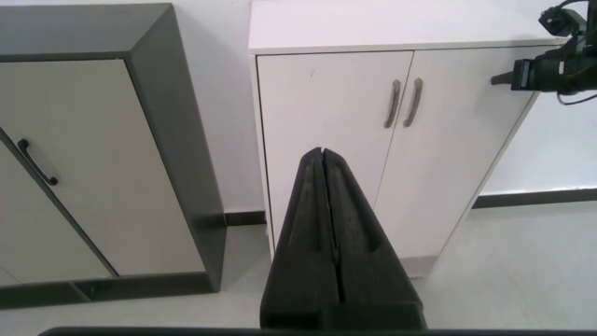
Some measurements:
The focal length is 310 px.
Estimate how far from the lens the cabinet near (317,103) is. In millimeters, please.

Maybe 532 millimeters.

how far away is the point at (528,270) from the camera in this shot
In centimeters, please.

105.5 centimeters, roughly.

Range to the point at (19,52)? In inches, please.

It's 18.0 inches away.

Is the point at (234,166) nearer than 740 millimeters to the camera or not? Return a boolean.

False

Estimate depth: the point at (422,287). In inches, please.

It's about 39.8 inches away.

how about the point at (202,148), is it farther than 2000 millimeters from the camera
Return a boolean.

False

